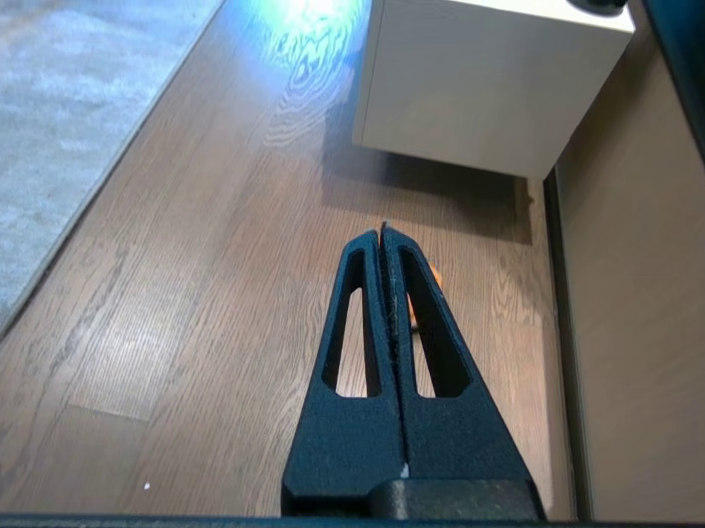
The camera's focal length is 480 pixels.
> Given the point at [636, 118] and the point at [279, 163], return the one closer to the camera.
the point at [636, 118]
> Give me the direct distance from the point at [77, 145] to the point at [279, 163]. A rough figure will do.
approx. 427 mm
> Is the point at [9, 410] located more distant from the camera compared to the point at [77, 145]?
no
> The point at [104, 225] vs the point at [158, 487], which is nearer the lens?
the point at [158, 487]
